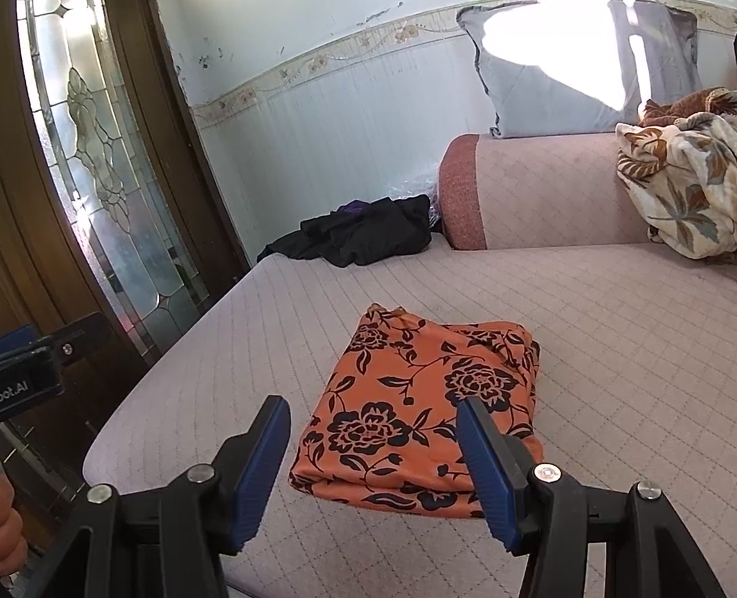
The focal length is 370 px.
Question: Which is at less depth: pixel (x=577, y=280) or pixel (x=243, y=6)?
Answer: Pixel (x=577, y=280)

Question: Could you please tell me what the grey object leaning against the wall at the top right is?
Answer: It is a grey pillow or cushion, partly lit by bright sunlight.

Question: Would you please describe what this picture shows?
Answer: A two-jawed gripper is held in front of a folded orange cloth with black flowers on a pale padded surface, with dark fabric, a grey pillow and a patterned blanket behind it and a leaded glass door or window to the left.

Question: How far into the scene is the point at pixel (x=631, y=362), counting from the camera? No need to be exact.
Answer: Approximately 355 millimetres

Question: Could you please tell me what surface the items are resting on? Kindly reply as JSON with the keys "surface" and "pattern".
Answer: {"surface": "padded, upholstered seat or bed", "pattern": "quilted diamonds"}

